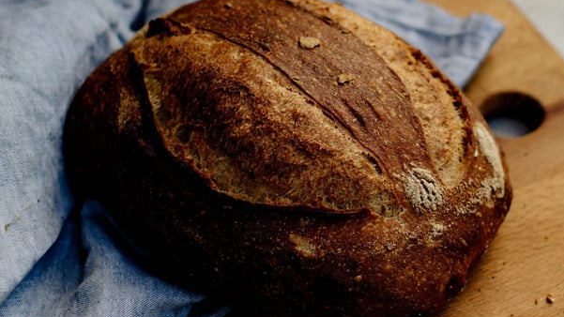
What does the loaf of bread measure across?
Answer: ~147 mm
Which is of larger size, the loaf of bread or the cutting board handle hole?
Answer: the loaf of bread
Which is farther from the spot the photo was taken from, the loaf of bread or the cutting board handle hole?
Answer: the cutting board handle hole
